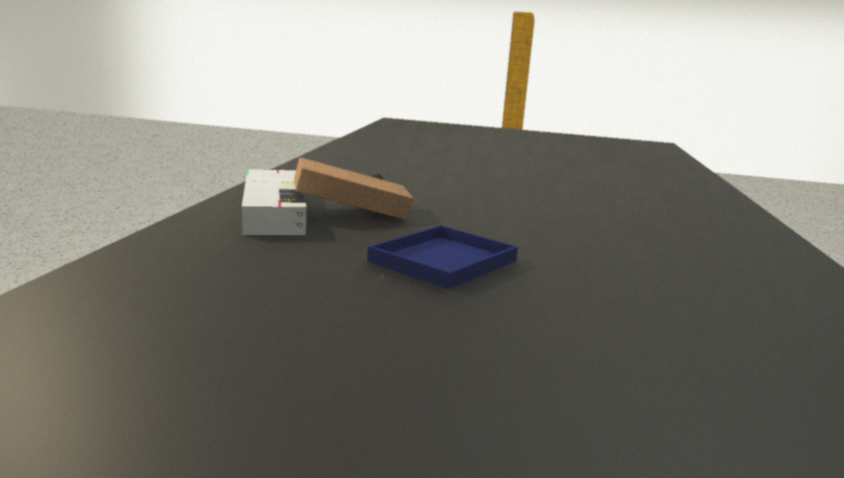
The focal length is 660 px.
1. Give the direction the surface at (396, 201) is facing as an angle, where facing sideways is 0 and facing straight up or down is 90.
0°
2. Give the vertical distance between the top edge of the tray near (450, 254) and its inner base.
0.9 centimeters
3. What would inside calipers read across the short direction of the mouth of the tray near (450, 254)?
6.7 centimeters
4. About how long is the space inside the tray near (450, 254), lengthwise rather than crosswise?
8.0 centimeters
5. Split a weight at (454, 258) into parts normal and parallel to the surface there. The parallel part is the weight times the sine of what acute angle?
0°
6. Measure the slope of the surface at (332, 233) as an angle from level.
0°
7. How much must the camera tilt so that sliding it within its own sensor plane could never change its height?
73°
